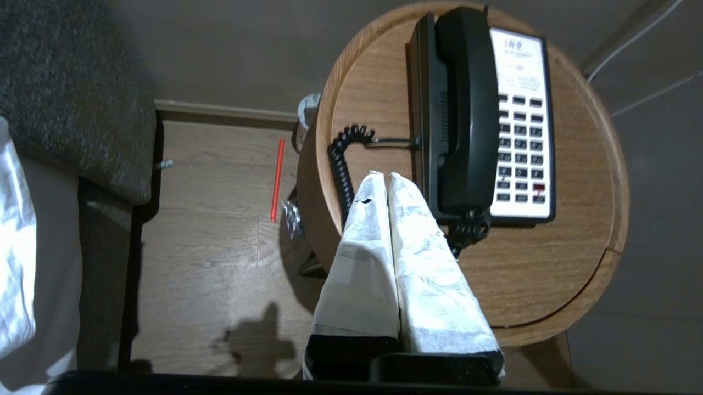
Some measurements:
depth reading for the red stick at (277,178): 96.0cm
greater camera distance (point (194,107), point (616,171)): Point (194,107)
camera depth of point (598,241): 43.9cm
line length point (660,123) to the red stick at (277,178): 91.2cm
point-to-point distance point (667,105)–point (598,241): 57.3cm
